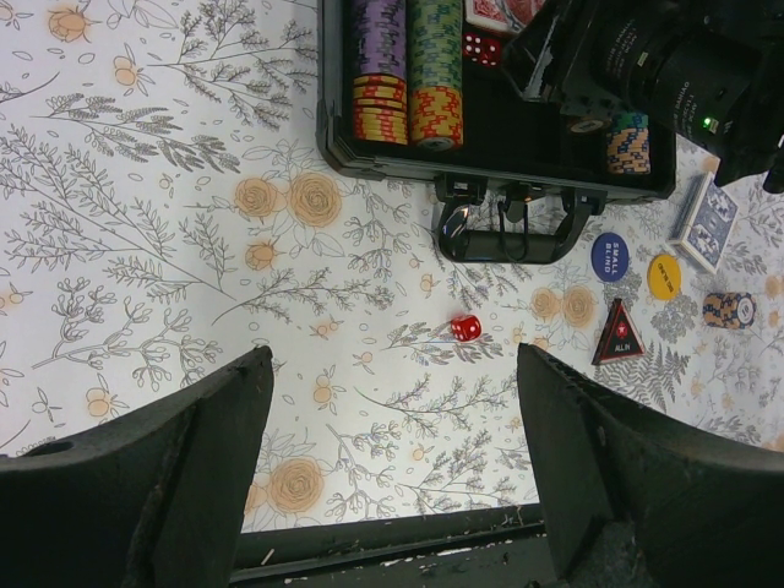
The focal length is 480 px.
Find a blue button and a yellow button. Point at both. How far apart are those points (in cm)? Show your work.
Blue button: pixel (610, 251), depth: about 46.1 cm
Yellow button: pixel (665, 270), depth: about 49.7 cm
Gap across the image: about 7.5 cm
Depth gap = 49.7 - 46.1 = 3.6 cm
Straight-line distance = sqrt(gap across the image^2 + depth gap^2) = sqrt(7.5^2 + 3.6^2) = 8.3 cm
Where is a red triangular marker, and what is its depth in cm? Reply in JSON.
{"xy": [619, 343], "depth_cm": 46.1}
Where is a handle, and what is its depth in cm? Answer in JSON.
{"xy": [463, 245], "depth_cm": 37.0}
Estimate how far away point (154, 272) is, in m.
0.299
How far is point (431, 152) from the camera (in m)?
0.328
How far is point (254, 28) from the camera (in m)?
0.324
